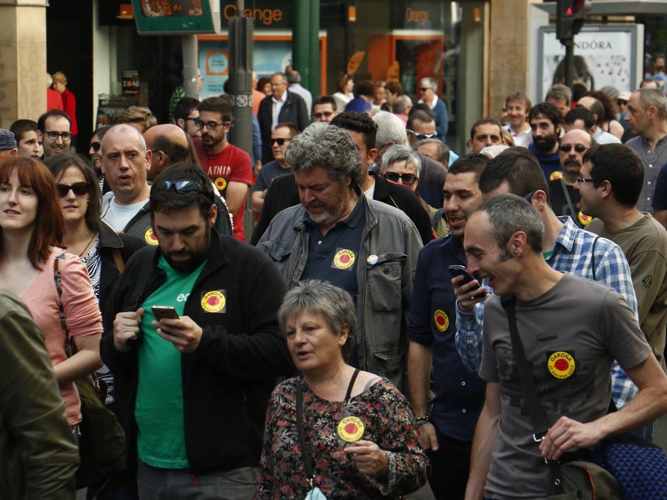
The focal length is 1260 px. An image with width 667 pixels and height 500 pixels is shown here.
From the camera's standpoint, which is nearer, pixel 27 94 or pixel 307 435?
pixel 307 435

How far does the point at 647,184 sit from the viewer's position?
10.4m

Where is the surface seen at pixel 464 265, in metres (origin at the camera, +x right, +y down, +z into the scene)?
(0.56, 0.07, 5.37)

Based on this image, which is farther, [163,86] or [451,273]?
[163,86]

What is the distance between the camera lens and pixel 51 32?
22811 millimetres

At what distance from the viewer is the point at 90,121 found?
22942mm

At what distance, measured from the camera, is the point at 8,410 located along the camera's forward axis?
3.44 meters

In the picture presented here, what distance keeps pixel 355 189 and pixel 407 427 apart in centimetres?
168

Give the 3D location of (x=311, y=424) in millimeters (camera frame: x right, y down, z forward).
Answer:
(-79, 620, 4466)

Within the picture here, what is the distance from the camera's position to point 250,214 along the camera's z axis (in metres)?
12.9

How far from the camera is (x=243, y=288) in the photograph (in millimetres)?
4819

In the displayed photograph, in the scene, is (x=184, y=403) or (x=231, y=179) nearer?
(x=184, y=403)

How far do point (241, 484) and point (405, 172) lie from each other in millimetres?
3904

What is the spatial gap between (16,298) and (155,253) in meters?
1.51

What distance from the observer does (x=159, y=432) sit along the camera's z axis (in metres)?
4.74

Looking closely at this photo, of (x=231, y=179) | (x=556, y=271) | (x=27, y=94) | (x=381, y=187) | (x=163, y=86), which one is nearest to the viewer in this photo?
(x=556, y=271)

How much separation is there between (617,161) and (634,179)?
17cm

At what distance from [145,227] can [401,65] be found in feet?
64.9

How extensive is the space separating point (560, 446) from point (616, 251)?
1.13m

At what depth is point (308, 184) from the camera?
18.9 feet

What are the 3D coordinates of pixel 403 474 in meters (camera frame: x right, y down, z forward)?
(0.24, 0.79, 4.40)

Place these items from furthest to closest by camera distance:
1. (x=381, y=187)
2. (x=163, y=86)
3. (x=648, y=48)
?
(x=648, y=48) > (x=163, y=86) > (x=381, y=187)

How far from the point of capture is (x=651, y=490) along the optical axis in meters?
3.86
